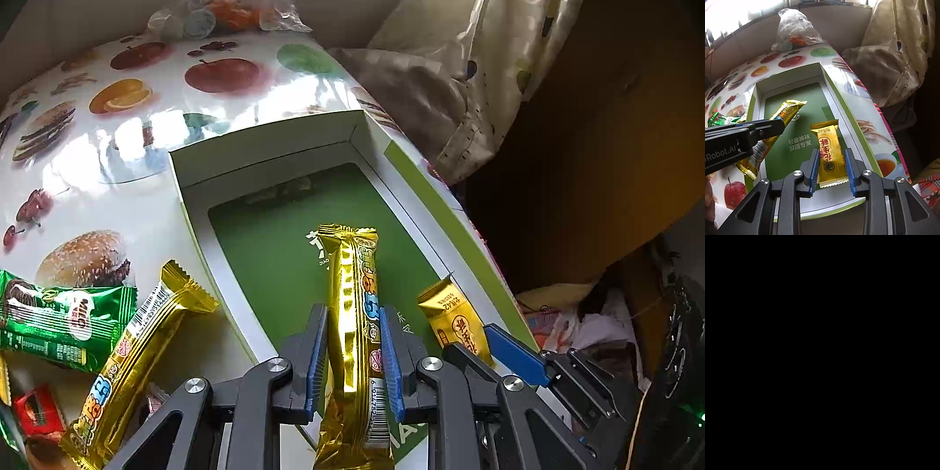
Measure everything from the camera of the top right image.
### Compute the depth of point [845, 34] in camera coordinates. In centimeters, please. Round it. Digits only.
47

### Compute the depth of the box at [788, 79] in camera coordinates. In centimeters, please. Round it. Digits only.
22

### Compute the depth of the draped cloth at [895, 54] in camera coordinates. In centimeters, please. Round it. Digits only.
36

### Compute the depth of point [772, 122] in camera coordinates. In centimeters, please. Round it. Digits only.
12

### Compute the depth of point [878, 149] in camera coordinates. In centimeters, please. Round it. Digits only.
13

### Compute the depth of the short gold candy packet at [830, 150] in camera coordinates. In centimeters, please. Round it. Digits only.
12

